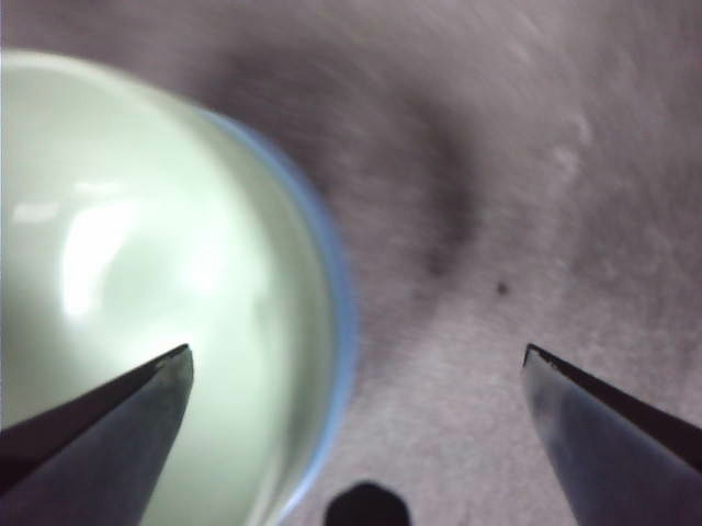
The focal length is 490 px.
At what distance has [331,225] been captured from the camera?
0.18 meters

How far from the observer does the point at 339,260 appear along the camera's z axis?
0.18 metres

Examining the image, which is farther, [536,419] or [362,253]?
[362,253]

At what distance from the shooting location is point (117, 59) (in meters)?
0.21

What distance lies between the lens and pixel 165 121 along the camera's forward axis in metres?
0.13

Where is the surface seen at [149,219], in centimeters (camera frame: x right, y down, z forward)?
(-7.5, -1.5, 17.6)

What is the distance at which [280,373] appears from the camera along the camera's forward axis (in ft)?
0.46

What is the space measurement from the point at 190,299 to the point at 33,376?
0.190ft

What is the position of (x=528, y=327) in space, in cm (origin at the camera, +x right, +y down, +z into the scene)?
(5.6, 2.2, 16.4)

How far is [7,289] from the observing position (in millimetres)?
168

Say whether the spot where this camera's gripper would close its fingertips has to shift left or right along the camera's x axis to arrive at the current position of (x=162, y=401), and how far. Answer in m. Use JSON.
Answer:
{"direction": "left", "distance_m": 0.044}

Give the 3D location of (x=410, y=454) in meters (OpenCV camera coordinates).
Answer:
(0.018, 0.069, 0.178)

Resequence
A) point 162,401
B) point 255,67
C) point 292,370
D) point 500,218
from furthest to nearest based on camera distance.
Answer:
point 255,67
point 500,218
point 292,370
point 162,401

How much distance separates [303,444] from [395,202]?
8.6 centimetres

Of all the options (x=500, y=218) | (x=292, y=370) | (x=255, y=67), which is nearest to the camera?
(x=292, y=370)

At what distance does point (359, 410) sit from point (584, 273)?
9.1cm

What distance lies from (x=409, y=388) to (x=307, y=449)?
0.165 ft

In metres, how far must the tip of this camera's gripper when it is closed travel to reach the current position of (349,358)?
0.05

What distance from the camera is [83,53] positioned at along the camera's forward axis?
21.1 cm

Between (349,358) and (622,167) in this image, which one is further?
(349,358)

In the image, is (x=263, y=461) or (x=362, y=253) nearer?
(x=263, y=461)

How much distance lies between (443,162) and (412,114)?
20 mm

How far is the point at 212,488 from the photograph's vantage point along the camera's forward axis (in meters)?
0.15

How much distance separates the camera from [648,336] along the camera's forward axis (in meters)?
0.15

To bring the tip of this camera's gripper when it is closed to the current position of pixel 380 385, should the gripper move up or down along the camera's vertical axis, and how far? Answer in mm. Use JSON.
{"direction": "down", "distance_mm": 19}

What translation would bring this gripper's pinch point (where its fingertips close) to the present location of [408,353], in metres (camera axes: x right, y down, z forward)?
(0.018, 0.007, 0.043)

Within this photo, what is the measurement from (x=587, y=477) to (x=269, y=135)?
0.491 feet
